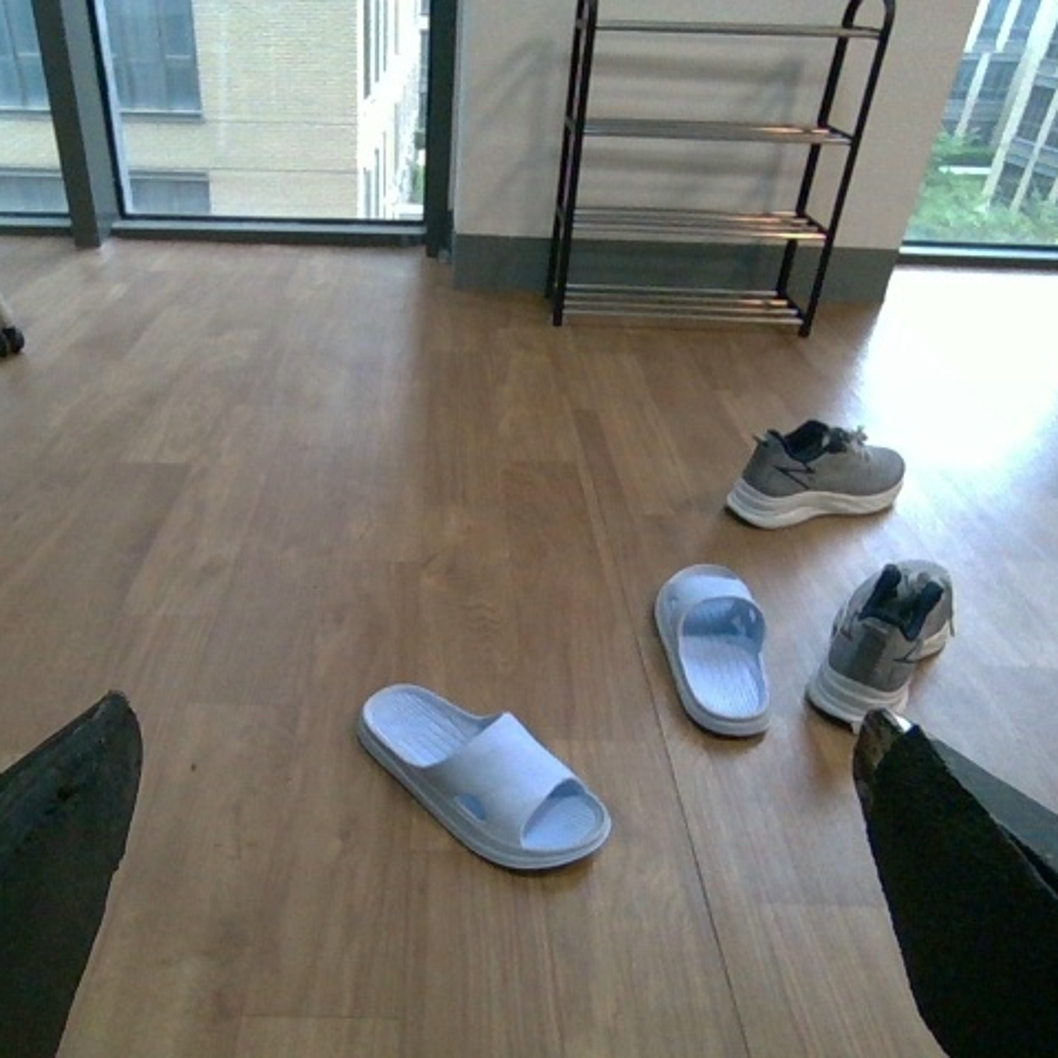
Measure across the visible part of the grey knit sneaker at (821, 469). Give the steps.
Physical span ≈ 21.9 cm
Endpoints: (736, 484), (899, 457)
Apparent span = √((899 - 736)² + (484 - 457)²) = 165 px
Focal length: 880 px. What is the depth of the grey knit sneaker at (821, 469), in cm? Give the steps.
Distance = focal length · physical span / apparent span = 880 · 21.9 / 165 = 116.8 cm
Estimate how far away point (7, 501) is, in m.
1.131
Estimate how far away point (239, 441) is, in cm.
128.7
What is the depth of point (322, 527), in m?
1.080
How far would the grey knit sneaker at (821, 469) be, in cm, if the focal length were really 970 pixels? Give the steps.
Distance = focal length · physical span / apparent span = 970 · 21.9 / 165 = 128.7 cm
